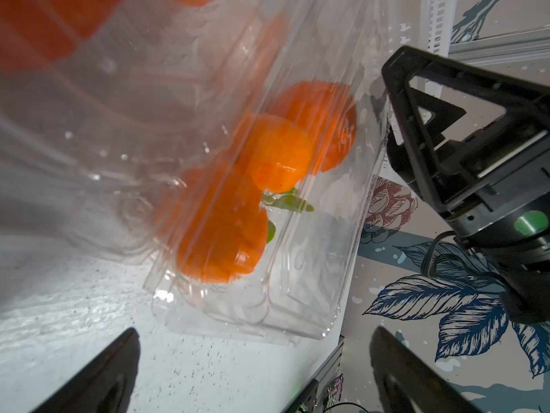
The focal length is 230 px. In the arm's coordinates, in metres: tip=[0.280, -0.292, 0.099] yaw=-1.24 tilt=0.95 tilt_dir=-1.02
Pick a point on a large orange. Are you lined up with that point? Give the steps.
Large orange: pixel (9, 35)
Where the gripper would land if lowered vertically: (141, 268)
Gap right in the picture ≈ -0.034 m
Gap up in the picture ≈ 0.107 m
Picture right, in the arm's axes = (cos(yaw), sin(yaw)) = (cos(-1.24), sin(-1.24)) = (0.325, -0.946)
Picture up, in the arm's axes = (-sin(yaw), cos(yaw)) = (0.946, 0.325)
Move = gap right · picture right + gap up · picture up = -0.034 · (0.325, -0.946) + 0.107 · (0.946, 0.325) = (0.090, 0.067) m
Goal = tip + move = (0.280, -0.292) + (0.090, 0.067) = (0.370, -0.225) m
Distance to move = √(0.090² + 0.067²) = 0.112 m
Lined up (within 0.02 m)? 0.112 ≥ 0.02, so no
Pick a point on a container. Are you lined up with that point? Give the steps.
Container: pixel (98, 103)
Where the gripper would land if lowered vertically: (141, 268)
Gap right in the picture ≈ -0.008 m
Gap up in the picture ≈ 0.087 m
Picture right, in the arm's axes = (cos(yaw), sin(yaw)) = (cos(-1.24), sin(-1.24)) = (0.325, -0.946)
Picture up, in the arm's axes = (-sin(yaw), cos(yaw)) = (0.946, 0.325)
Move = gap right · picture right + gap up · picture up = -0.008 · (0.325, -0.946) + 0.087 · (0.946, 0.325) = (0.080, 0.036) m
Goal = tip + move = (0.280, -0.292) + (0.080, 0.036) = (0.360, -0.256) m
Distance to move = √(0.080² + 0.036²) = 0.088 m
Lined up (within 0.02 m)? 0.088 ≥ 0.02, so no
